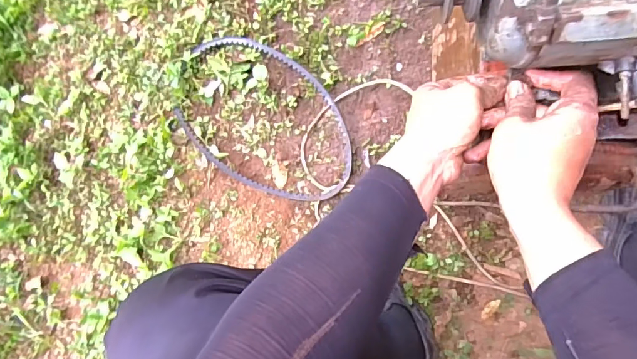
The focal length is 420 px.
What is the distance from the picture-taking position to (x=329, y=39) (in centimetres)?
77.0

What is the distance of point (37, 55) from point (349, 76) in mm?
611

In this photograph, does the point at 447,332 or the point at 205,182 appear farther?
the point at 205,182

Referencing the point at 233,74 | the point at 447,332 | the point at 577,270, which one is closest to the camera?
the point at 577,270

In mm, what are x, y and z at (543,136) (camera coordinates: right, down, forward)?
(179, -34, 335)

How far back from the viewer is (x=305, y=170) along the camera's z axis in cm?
78.0

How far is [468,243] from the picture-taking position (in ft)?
2.351

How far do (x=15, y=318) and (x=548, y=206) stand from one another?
95.2 cm

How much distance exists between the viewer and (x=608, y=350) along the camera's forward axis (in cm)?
26.8

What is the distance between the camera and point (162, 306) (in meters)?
0.308

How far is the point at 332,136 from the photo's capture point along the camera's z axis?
0.776 metres

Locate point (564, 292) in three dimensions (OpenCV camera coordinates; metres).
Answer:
(0.174, 0.080, 0.297)

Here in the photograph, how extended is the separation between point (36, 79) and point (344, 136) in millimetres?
615

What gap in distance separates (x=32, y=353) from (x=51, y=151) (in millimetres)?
392

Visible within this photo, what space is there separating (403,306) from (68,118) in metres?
0.713

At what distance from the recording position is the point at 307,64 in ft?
2.543

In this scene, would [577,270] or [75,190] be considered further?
[75,190]

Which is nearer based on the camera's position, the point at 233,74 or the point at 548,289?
the point at 548,289

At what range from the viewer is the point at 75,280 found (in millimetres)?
829

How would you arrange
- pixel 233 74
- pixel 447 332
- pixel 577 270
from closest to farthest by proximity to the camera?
1. pixel 577 270
2. pixel 447 332
3. pixel 233 74

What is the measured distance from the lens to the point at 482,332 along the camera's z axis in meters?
0.713

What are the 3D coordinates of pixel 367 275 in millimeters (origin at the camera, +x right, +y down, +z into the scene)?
(34, 67, 292)

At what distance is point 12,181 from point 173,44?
0.404 meters
